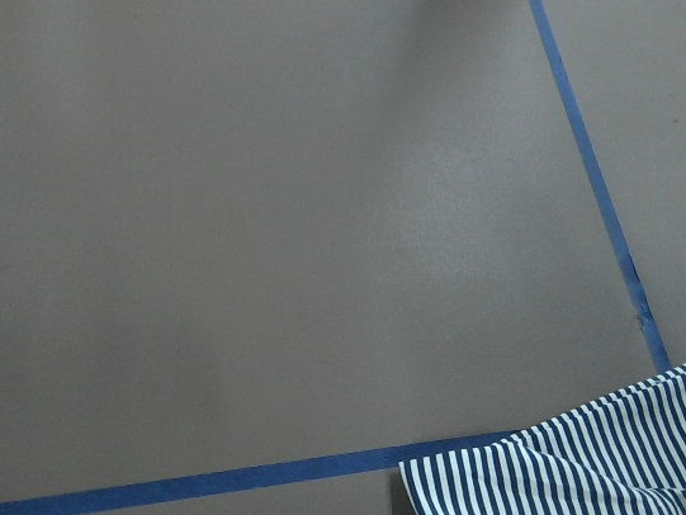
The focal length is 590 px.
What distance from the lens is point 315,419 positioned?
0.30m

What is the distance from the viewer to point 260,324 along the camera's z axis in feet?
1.02

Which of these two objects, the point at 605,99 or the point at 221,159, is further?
the point at 605,99

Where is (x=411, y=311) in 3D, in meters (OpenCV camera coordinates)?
(0.038, 0.030, 0.327)

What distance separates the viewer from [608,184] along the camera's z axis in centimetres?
37.8

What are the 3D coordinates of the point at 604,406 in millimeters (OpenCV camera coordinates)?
(140, 80, 320)

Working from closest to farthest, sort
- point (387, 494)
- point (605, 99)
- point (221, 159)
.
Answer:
1. point (387, 494)
2. point (221, 159)
3. point (605, 99)

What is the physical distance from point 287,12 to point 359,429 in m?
0.27

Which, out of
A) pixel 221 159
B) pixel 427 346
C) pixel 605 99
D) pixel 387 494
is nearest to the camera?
pixel 387 494

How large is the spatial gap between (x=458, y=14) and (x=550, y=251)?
0.18 meters

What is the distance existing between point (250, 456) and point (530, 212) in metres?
0.21

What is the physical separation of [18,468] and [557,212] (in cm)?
32.3

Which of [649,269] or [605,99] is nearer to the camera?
[649,269]

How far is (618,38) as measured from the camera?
42.6 centimetres

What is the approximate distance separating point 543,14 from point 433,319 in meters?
0.25

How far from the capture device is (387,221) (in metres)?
0.34

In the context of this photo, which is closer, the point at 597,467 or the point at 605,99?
the point at 597,467

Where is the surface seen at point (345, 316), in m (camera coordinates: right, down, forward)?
(0.001, 0.032, 0.320)

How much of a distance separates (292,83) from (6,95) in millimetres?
169

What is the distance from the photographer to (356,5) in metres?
0.40

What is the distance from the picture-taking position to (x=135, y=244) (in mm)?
319

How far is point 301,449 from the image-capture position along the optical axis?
291 mm

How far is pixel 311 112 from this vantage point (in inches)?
14.43
